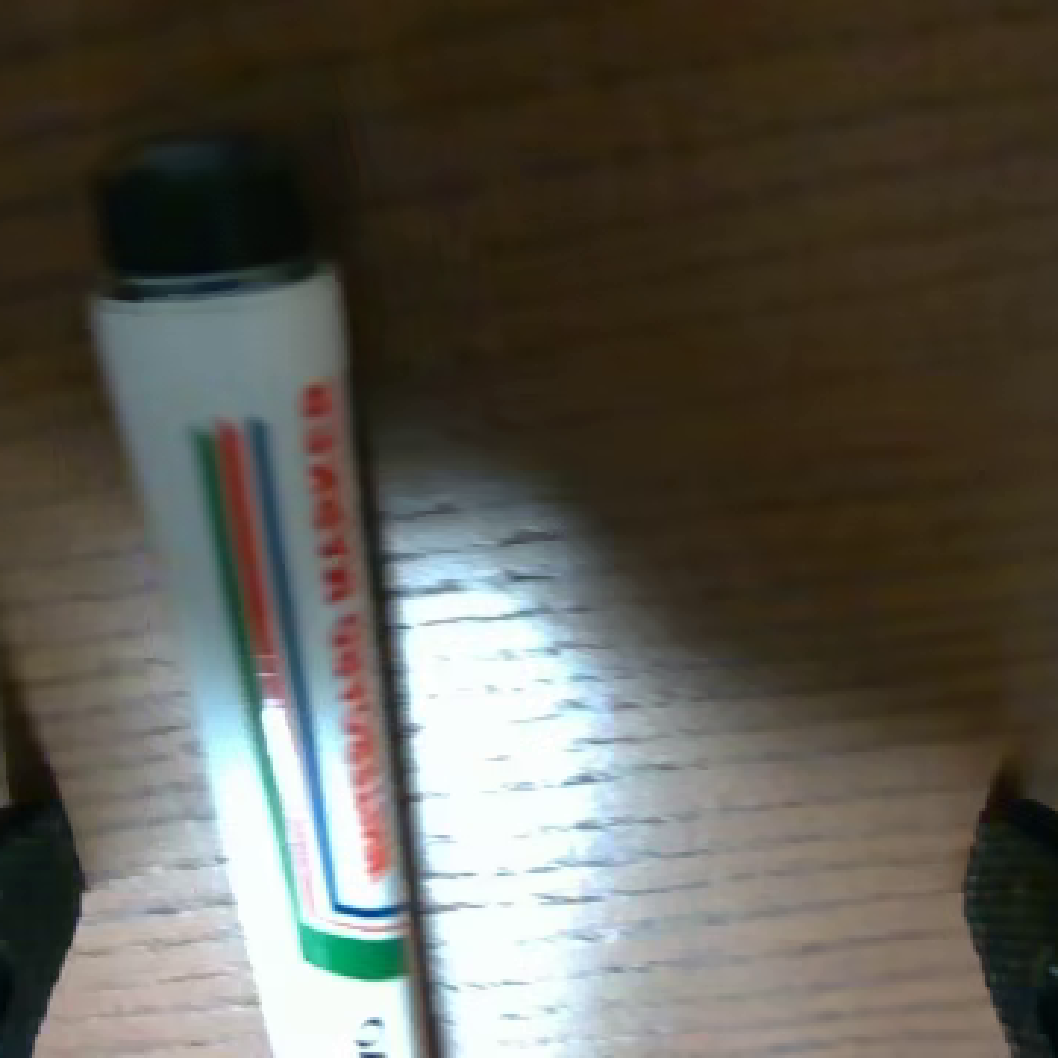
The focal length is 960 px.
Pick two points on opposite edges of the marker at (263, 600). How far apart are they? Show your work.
Real size ≈ 1.5 cm
Endpoints: (174, 610), (373, 588)
Size in the image = √((373 - 174)² + (610 - 588)²) = 200 px
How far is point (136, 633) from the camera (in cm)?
8.6
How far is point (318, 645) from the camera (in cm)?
7.2
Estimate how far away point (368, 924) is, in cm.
8.4
